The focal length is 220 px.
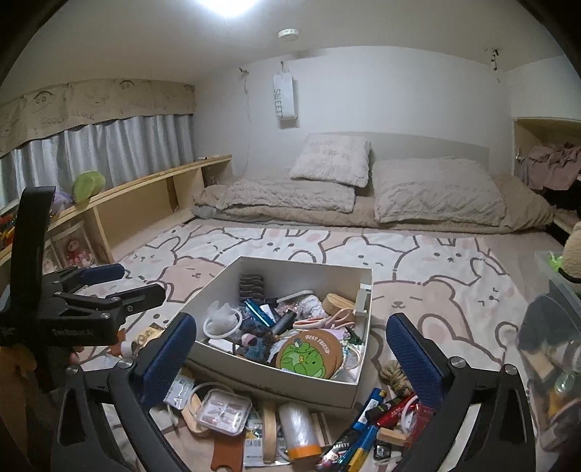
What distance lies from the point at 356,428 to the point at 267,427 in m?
0.126

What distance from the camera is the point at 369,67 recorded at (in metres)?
0.899

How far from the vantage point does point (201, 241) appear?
89.0cm

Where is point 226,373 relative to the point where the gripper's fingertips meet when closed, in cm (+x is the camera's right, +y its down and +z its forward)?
(-10.1, 15.1, 16.5)

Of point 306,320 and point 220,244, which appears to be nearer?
point 306,320

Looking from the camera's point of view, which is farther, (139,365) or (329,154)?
(329,154)

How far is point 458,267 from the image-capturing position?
1.799ft

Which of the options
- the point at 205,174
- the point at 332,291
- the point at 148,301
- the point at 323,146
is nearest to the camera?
the point at 148,301

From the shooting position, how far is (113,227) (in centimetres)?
87.4

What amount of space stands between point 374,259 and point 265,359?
474 millimetres

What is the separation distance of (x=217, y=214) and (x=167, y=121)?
2.631 feet

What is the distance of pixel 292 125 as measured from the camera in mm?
1216

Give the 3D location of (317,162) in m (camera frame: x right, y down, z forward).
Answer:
(0.124, -0.429, 1.043)

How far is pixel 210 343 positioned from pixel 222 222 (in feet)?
2.539

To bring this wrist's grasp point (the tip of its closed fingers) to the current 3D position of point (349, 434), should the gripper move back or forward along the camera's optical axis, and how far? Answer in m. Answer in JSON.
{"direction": "forward", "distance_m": 0.097}

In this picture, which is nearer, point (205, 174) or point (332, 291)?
point (332, 291)

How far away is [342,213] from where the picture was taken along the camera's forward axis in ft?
3.065

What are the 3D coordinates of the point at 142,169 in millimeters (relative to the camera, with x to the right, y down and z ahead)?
(-885, -476, 1047)

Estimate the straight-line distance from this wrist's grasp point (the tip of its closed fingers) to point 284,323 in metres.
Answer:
0.312

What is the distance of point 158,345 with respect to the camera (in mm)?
77

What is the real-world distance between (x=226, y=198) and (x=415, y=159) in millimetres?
1005

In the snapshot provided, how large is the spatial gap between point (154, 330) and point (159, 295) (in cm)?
36.1

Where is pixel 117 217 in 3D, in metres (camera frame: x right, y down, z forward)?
(-0.904, -0.169, 0.888)

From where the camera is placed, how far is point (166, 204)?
48.65 inches

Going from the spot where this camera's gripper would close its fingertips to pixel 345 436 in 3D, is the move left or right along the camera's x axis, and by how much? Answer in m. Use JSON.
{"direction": "right", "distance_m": 0.072}

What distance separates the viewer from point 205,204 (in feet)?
3.681

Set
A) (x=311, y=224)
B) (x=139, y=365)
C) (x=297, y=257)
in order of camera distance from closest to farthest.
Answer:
(x=139, y=365), (x=297, y=257), (x=311, y=224)
